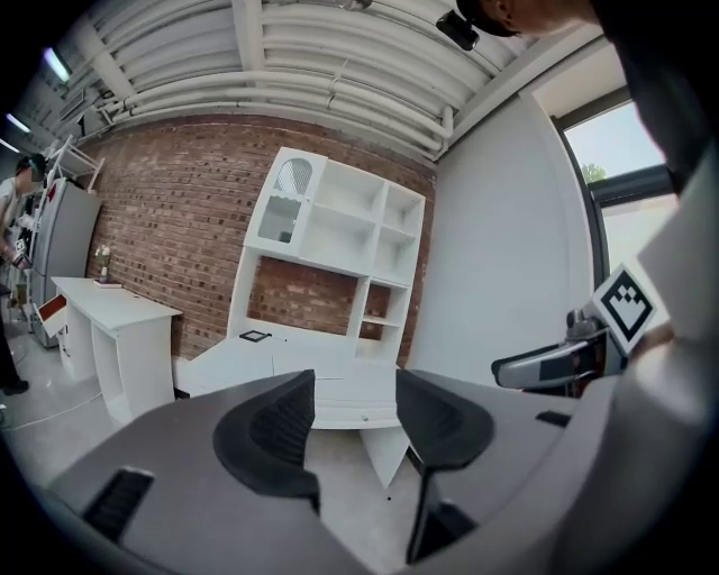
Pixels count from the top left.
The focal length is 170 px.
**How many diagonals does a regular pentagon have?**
Five

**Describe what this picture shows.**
A wide-angle view past a gripper's black fingers shows a room with a brick wall, white shelving and desks, a fridge, and people partly in view at the edges.

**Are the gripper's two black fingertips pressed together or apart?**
Apart, with a gap between them

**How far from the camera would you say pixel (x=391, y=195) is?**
44.1 inches.

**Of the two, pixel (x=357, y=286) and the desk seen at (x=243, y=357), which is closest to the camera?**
The desk seen at (x=243, y=357).

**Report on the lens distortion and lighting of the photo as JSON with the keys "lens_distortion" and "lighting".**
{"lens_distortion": "strong fisheye curve with dark corners", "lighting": "bright indoor light with daylight from a window"}

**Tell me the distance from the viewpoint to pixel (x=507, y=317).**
28.4 inches.

